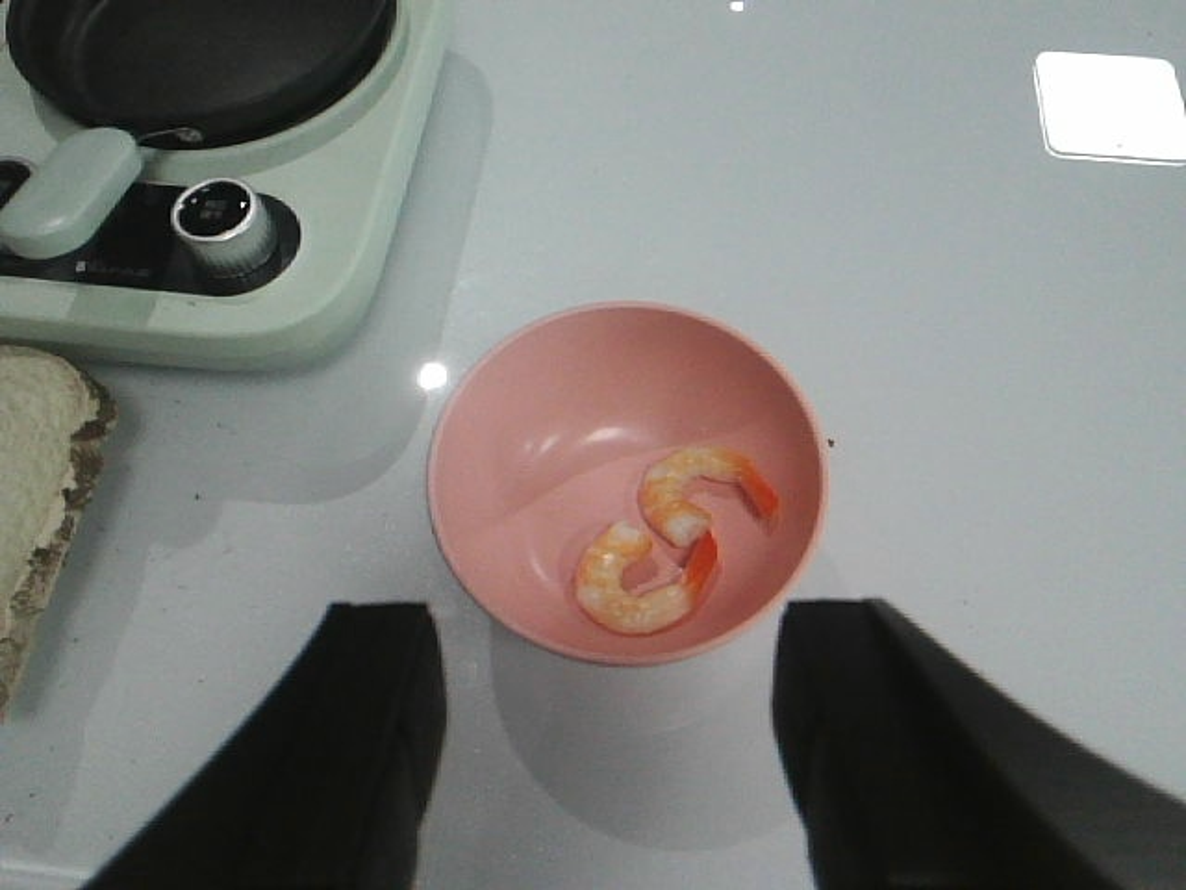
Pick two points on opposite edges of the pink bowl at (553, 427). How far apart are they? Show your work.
Actual size: about 13.2 cm
Edge pixels: (428, 483), (825, 483)
Apparent size = 825 - 428 = 397 px
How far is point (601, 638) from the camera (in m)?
0.319
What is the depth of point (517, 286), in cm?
41.8
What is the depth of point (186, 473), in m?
0.377
